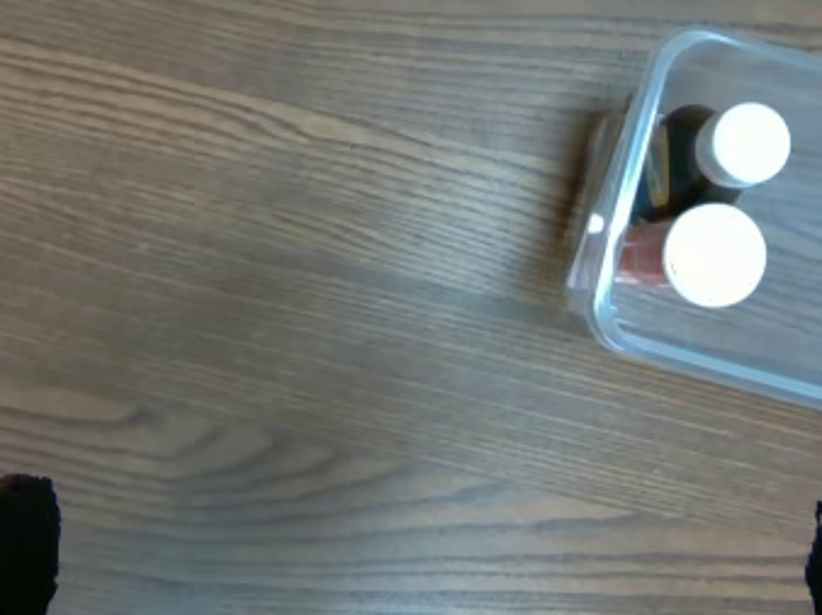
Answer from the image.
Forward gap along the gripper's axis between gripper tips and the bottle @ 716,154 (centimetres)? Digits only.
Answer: 20.5
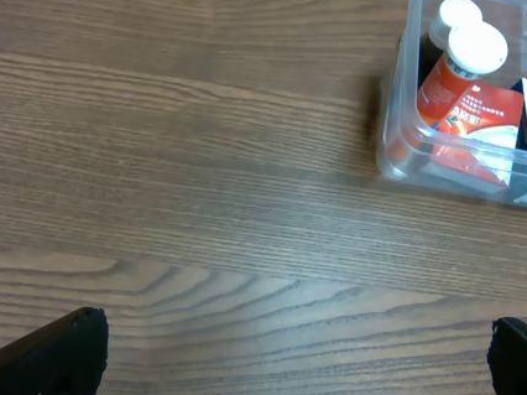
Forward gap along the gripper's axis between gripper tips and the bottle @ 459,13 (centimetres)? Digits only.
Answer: 21.5
